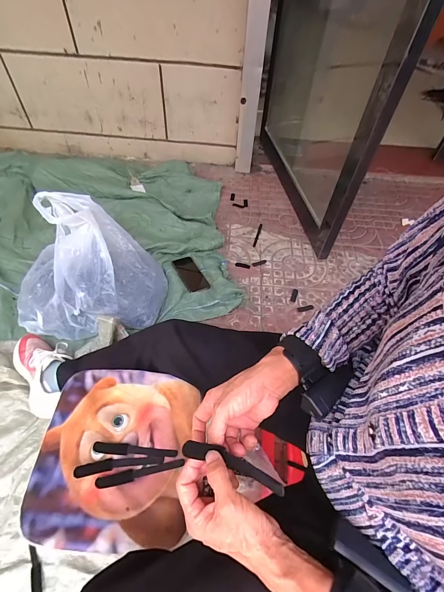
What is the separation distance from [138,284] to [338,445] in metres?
0.70

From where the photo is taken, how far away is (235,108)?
133.6 centimetres

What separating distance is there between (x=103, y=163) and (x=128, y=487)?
1.28m

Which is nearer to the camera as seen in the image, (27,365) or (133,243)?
(27,365)

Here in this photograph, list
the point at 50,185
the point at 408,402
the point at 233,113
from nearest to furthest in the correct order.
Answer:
1. the point at 408,402
2. the point at 50,185
3. the point at 233,113

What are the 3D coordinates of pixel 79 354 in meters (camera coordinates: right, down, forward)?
(-0.380, 0.156, 0.767)

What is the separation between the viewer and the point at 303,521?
1.105ft

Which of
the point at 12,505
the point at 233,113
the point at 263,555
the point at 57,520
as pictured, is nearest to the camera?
the point at 263,555

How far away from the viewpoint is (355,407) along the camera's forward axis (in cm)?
30.3

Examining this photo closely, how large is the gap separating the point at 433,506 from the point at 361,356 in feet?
0.72

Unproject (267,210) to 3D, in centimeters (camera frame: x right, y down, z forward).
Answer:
(21.2, -39.4, 133.5)

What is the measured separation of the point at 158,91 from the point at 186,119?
171 mm

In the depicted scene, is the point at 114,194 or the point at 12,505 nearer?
the point at 12,505

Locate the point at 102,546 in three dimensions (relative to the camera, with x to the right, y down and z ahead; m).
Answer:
(-0.167, 0.349, 0.403)

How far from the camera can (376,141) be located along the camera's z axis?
2.518 feet

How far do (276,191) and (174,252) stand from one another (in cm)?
69.2

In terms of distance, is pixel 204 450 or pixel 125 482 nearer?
pixel 204 450

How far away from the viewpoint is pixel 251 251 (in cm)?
114.8

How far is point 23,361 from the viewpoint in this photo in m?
0.73

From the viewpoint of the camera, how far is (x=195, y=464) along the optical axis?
0.31 meters

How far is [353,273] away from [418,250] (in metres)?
0.90

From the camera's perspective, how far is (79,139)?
4.513ft

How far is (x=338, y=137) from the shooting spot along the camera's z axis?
1.69 meters
